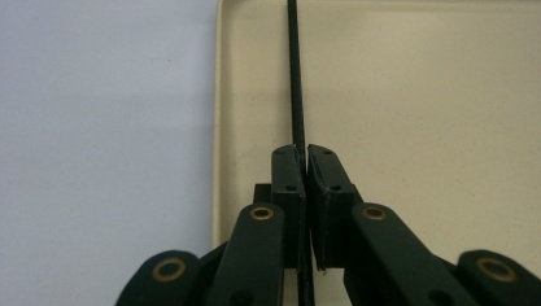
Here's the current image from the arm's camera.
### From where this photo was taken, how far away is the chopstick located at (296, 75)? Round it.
Around 15 cm

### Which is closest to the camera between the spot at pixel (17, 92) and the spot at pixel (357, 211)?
The spot at pixel (357, 211)

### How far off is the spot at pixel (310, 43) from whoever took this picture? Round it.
Around 17 cm

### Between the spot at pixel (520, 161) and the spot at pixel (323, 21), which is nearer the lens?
The spot at pixel (520, 161)

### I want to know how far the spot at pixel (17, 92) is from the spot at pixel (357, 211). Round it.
Around 17 cm

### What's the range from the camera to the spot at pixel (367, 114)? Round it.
Around 14 cm

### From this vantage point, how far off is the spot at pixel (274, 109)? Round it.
Around 14 cm

